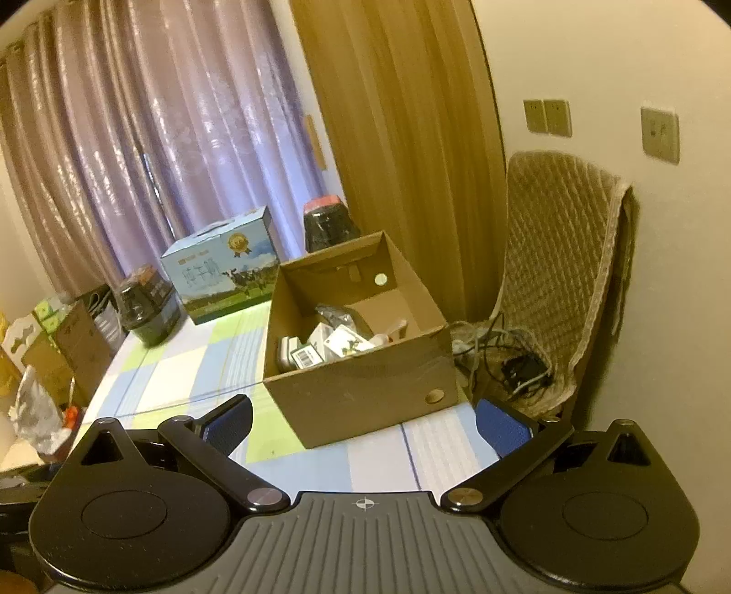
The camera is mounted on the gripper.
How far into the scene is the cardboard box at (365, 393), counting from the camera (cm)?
Approx. 38.5 centimeters.
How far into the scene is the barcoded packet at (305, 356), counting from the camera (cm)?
Approx. 39.8 centimeters.
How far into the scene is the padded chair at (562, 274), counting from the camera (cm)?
Approx. 71.5 centimeters.
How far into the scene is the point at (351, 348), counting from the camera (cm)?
Approx. 45.2 centimeters.
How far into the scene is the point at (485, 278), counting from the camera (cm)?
Approx. 110.8 centimeters.
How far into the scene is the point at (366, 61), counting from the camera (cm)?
Approx. 70.0 centimeters.
